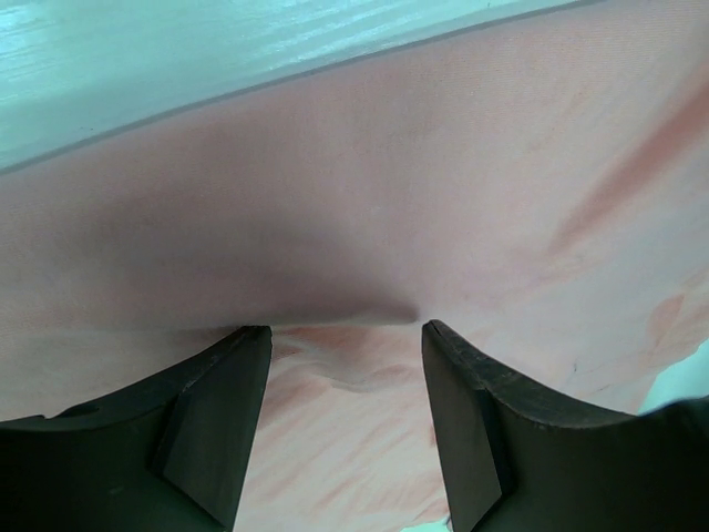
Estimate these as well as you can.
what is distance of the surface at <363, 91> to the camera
10.8 centimeters

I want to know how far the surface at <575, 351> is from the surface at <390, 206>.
19.1 centimeters

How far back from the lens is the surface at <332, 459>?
20.0 centimeters

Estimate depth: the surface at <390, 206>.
13.1 centimeters

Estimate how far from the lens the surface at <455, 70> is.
11.5 centimeters

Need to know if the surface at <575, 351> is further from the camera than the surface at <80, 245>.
yep

